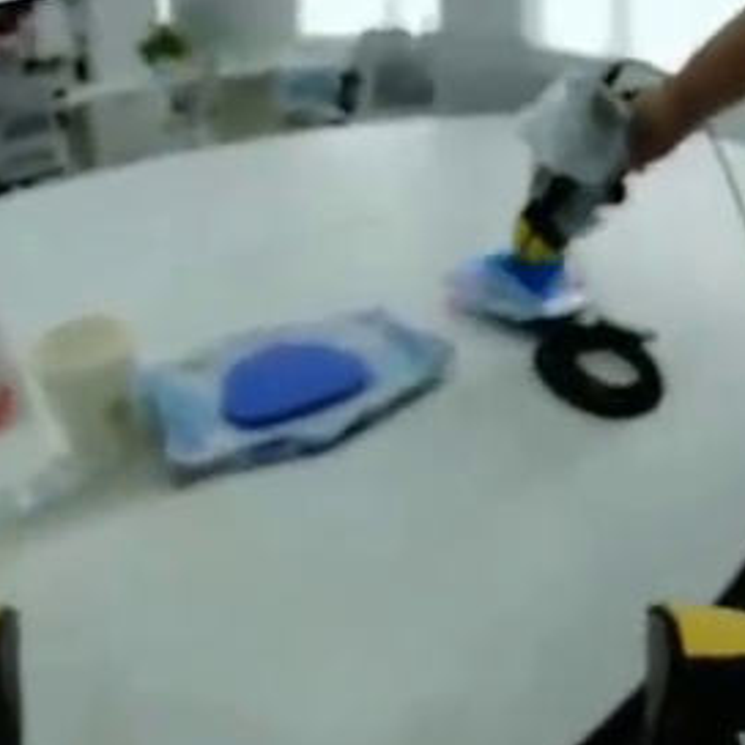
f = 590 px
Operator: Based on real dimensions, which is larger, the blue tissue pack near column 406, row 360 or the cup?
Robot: the blue tissue pack
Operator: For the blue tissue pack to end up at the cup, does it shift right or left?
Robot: left
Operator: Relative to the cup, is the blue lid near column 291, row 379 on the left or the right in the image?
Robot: right
